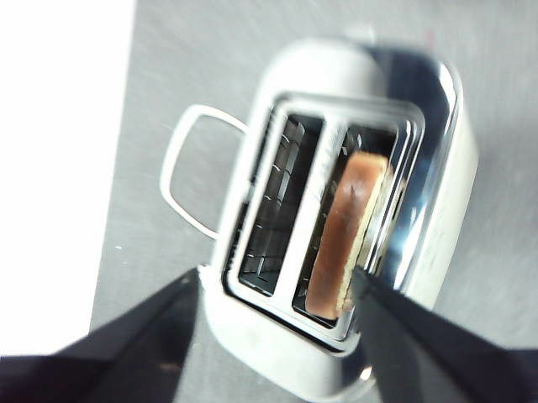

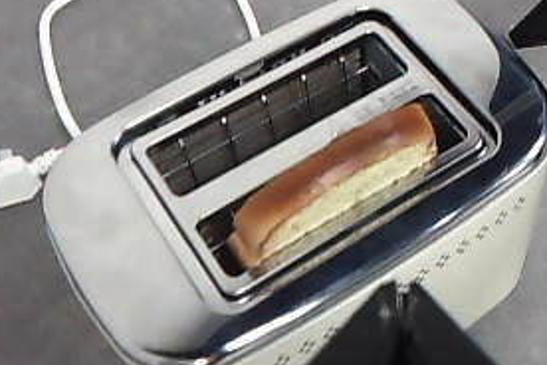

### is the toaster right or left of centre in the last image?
Left

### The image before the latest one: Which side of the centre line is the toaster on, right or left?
Right

